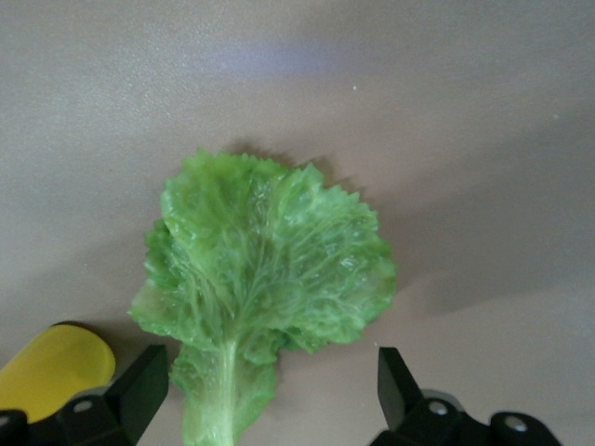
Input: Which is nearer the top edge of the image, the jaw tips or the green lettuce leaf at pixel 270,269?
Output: the green lettuce leaf at pixel 270,269
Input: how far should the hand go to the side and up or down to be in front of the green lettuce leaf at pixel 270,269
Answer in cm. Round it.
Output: left: 0 and up: 4
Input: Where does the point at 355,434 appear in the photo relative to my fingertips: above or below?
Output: below
